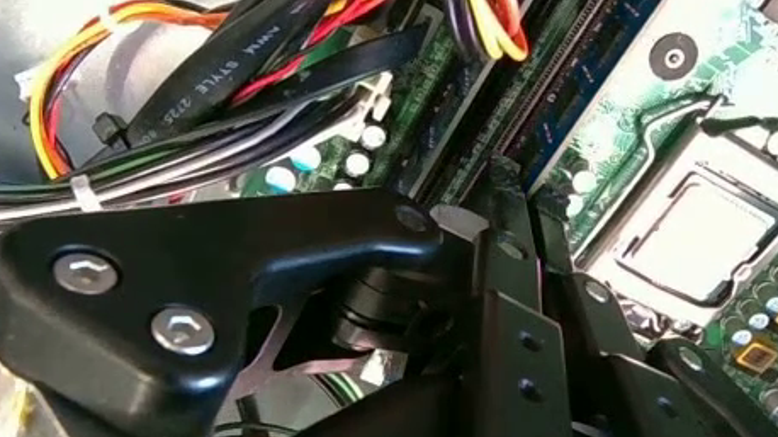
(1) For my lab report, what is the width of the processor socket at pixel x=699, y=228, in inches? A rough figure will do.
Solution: That'd be about 2 in.
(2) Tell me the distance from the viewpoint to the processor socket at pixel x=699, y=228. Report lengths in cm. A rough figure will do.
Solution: Maybe 19 cm.
